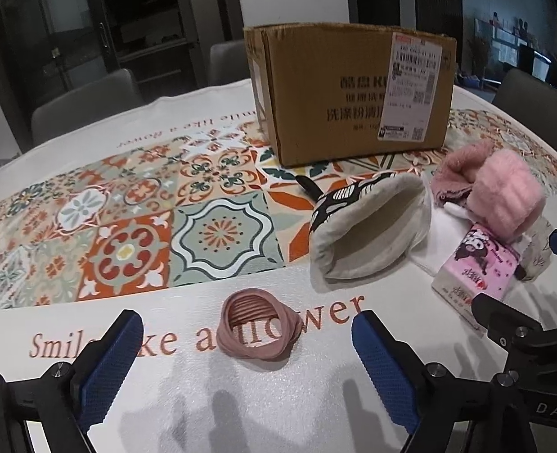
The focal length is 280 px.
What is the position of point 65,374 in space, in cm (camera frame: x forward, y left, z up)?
(5.6, 6.3, -4.5)

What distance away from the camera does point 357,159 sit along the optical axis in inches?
11.98

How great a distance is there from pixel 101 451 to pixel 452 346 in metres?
0.23

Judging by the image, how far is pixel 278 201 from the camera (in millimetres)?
257

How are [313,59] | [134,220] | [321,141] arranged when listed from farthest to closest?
[321,141], [134,220], [313,59]

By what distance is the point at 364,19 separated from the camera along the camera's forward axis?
8.456 ft

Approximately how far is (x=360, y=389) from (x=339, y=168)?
222 mm

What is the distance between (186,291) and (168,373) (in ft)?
0.21

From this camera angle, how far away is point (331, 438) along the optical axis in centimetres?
11.3

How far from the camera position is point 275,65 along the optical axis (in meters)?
0.22

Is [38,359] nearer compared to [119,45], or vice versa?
[38,359]

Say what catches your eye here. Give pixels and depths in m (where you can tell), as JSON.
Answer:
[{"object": "pink tissue pack", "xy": [475, 266], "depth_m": 0.153}, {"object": "oven mitt", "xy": [367, 228], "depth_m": 0.178}, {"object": "fluffy pink wrap", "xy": [506, 196]}]

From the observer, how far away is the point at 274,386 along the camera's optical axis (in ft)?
0.45

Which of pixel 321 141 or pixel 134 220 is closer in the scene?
pixel 134 220

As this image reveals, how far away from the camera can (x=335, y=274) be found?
6.99 inches

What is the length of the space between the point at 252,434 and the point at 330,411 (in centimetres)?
4.4

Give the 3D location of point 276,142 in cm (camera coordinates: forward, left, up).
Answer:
(27.6, 0.1, 8.7)

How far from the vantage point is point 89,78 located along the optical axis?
115.5 cm
